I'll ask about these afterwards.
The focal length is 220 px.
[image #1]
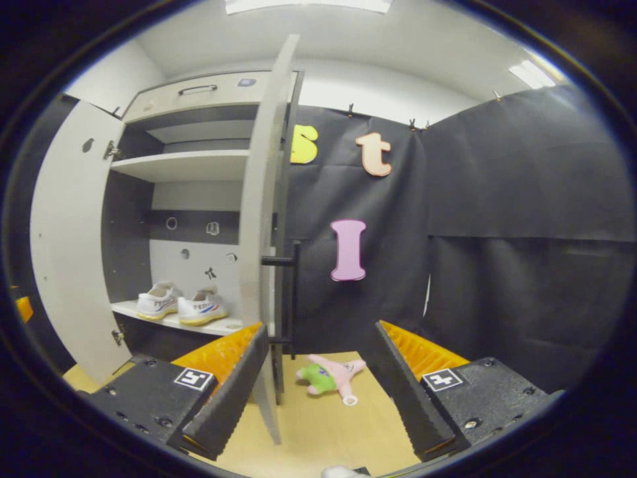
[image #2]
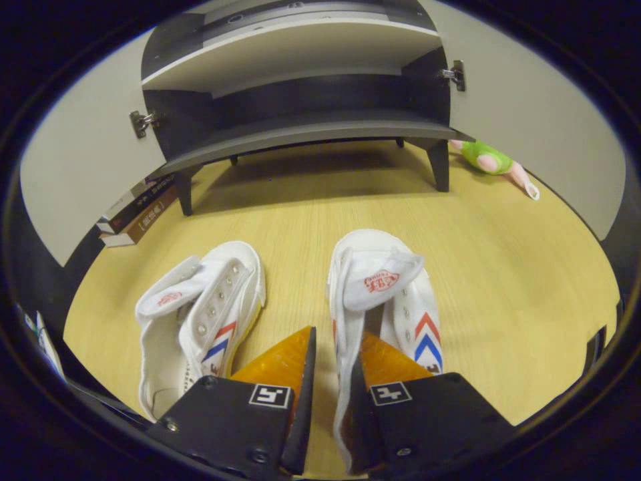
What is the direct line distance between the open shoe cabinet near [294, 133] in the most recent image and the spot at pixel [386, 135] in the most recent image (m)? 0.114 metres
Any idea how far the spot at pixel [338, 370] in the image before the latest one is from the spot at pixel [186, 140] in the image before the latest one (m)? 1.073 metres
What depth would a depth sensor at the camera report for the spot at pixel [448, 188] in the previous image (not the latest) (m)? 0.834 metres
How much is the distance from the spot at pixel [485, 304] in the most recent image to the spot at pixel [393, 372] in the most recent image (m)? 0.146 metres
